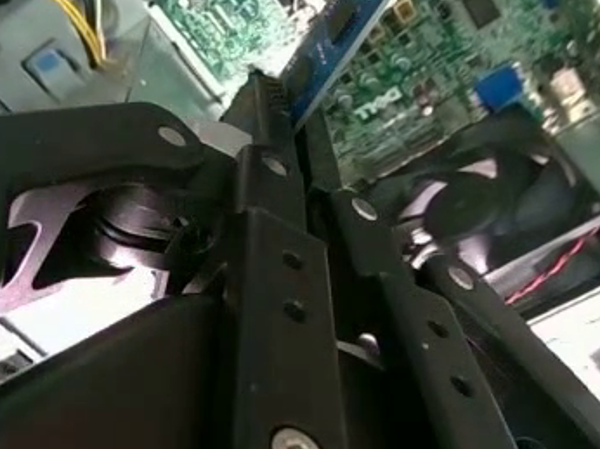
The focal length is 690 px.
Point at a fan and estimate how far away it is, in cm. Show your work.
Location: (495, 193)
Opposite edges: (427, 235), (559, 152)
Size in pixels = √((559 − 427)² + (235 − 152)²) = 156 px
True size ≈ 6.3 cm
Distance from the camera = focal length × true size / size in pixels = 690 × 6.3 / 156 = 27.9 cm
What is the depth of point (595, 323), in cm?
24.5
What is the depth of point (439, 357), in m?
0.089
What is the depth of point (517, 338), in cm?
11.3
